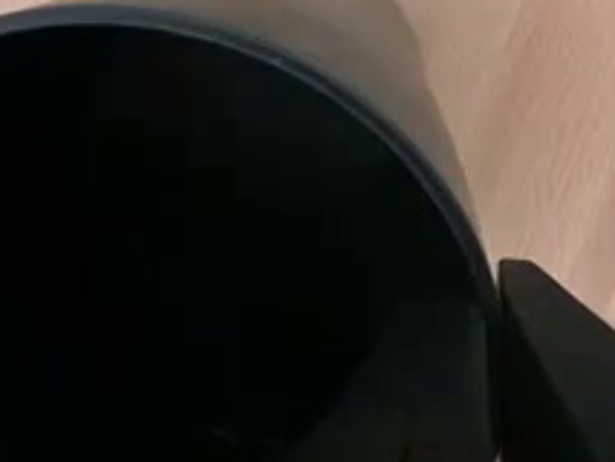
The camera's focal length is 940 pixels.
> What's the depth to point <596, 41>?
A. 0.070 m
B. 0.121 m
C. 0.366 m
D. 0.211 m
D. 0.211 m
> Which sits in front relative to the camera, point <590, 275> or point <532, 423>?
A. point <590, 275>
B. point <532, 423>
B. point <532, 423>
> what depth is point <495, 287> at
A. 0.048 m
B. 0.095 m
B. 0.095 m
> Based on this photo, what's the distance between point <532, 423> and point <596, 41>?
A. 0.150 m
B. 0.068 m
A. 0.150 m
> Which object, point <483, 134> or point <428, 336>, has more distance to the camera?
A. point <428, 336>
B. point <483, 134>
B. point <483, 134>
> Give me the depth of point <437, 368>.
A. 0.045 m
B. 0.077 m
B. 0.077 m
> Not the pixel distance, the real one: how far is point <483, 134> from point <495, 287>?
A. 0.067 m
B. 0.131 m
B. 0.131 m
